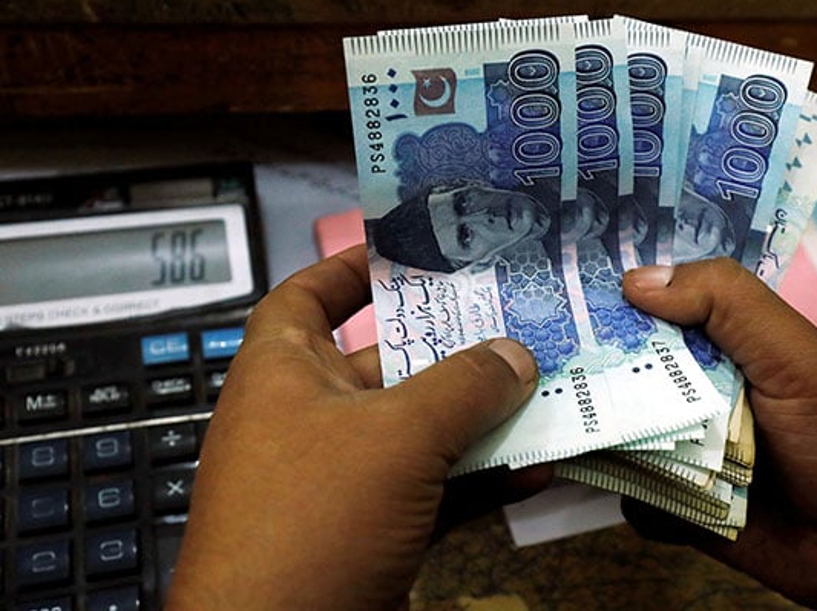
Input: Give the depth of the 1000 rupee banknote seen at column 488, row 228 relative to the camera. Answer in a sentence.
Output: The 1000 rupee banknote seen at column 488, row 228 is at a depth of 46.7 cm.
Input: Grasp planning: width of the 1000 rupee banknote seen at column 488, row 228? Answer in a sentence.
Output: The real-world width of the 1000 rupee banknote seen at column 488, row 228 is close to 6.4 cm.
